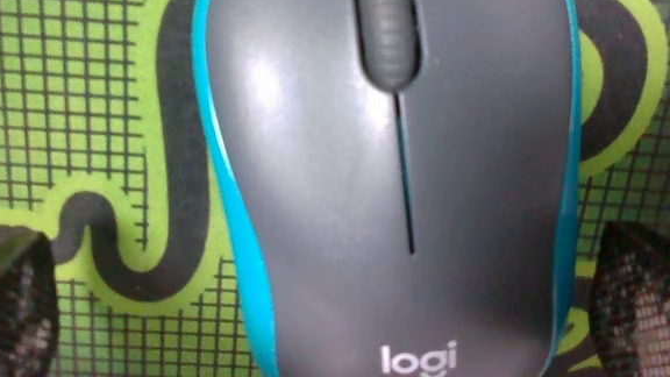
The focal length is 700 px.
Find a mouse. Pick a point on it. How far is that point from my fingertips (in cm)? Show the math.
Where the fingertips would meet: pixel (322, 281), depth ≈ 12.0 cm
Mouse: pixel (392, 132), depth ≈ 9.8 cm
Ahead = object depth − fingertip depth = 9.8 − 12.0 = -2.2 cm
Right of the fingertips ≈ 0.9 cm
Down from the fingertips ≈ -2.6 cm
Total distance = √(ahead² + right² + down²) = √((-2.2)² + 0.9² + (-2.6)²) = 3.5 cm
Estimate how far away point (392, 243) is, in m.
0.10
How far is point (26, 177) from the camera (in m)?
0.14
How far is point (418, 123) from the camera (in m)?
0.10
